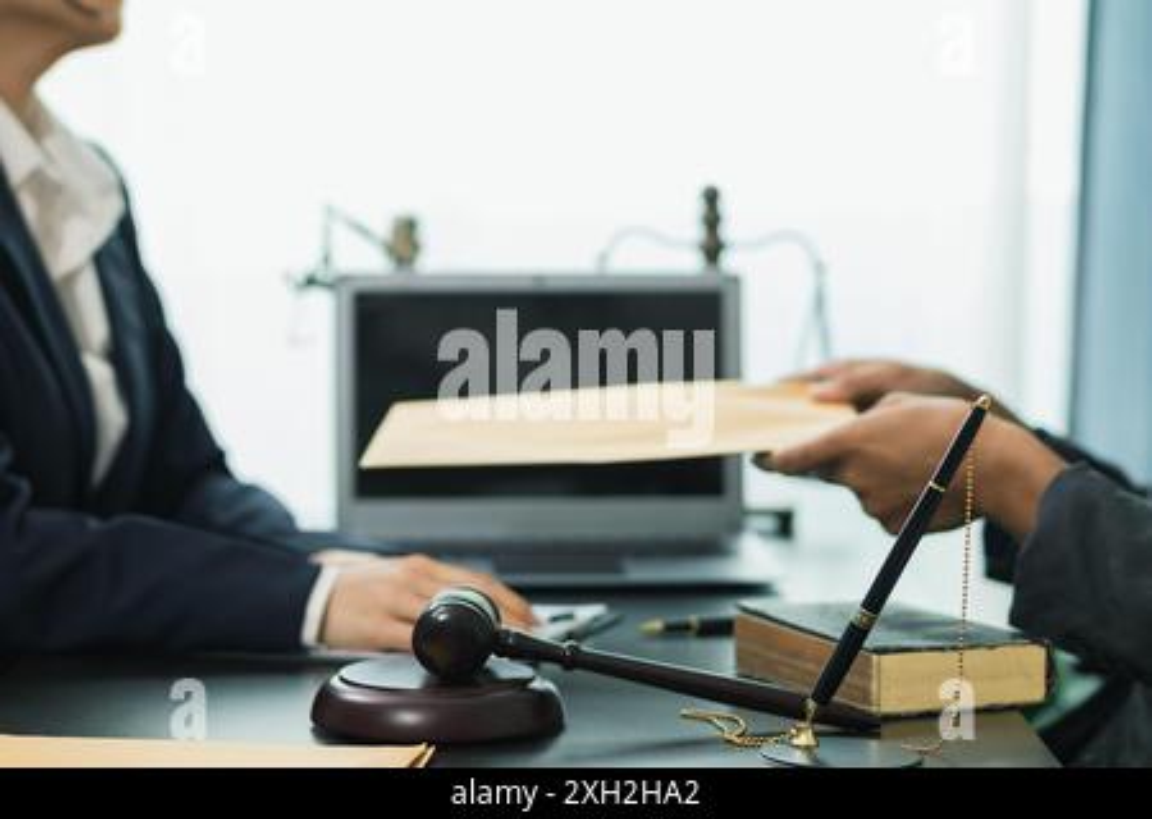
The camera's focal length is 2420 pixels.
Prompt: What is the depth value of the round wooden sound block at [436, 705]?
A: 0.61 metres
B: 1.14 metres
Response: B

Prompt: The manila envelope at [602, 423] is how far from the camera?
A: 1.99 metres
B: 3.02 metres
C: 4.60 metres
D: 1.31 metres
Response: D

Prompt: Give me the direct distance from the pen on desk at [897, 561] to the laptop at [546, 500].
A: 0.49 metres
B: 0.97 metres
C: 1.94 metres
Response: B

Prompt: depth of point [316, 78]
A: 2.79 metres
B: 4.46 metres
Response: A

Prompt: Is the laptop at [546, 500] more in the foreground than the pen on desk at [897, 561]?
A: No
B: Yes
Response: A

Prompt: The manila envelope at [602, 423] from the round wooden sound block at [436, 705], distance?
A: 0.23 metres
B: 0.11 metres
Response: A

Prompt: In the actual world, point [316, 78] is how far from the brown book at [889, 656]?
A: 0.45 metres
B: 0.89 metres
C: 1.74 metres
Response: C

